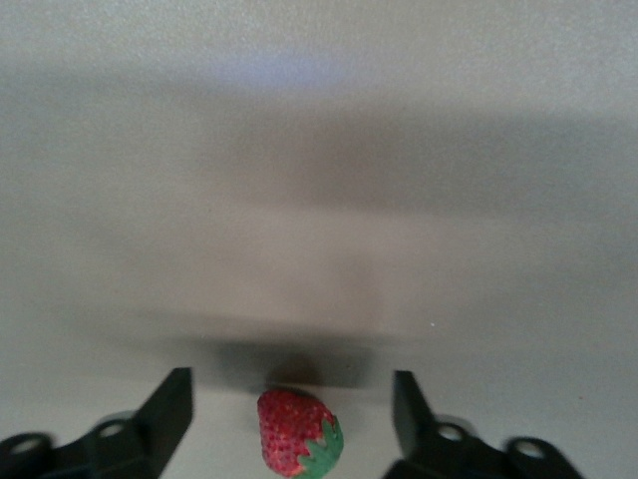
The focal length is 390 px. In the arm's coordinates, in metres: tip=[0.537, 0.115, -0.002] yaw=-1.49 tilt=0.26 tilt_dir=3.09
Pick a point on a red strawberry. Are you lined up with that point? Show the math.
Red strawberry: pixel (302, 438)
Where the gripper would land: (296, 378)
Offset right in the picture: about 0.004 m
Offset up in the picture: about -0.011 m
Picture right, in the arm's axes = (cos(yaw), sin(yaw)) = (cos(-1.49), sin(-1.49)) = (0.081, -0.997)
Picture up, in the arm's axes = (-sin(yaw), cos(yaw)) = (0.997, 0.081)
Move = offset right * picture right + offset up * picture up = 0.004 * (0.081, -0.997) + (-0.011) * (0.997, 0.081) = (-0.011, -0.005) m
New position = tip + move = (0.537, 0.115) + (-0.011, -0.005) = (0.526, 0.110) m
Distance to move = sqrt((-0.011)^2 + (-0.005)^2) = 0.012 m
Lined up (within 0.02 m)? 0.012 < 0.02, so yes
